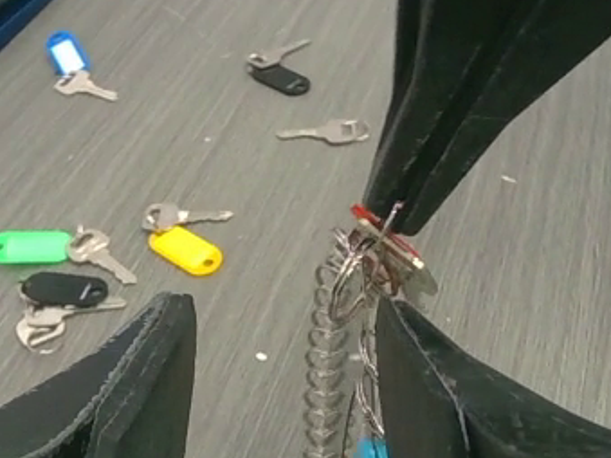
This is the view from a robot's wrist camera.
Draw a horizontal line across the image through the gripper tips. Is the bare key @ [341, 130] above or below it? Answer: above
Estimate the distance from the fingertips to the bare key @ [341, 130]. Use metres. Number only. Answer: 0.324
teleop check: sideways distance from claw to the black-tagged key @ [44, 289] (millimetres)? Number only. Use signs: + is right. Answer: -135
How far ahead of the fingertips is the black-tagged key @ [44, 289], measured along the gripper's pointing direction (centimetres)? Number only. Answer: 13.9
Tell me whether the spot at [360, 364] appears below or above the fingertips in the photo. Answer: below
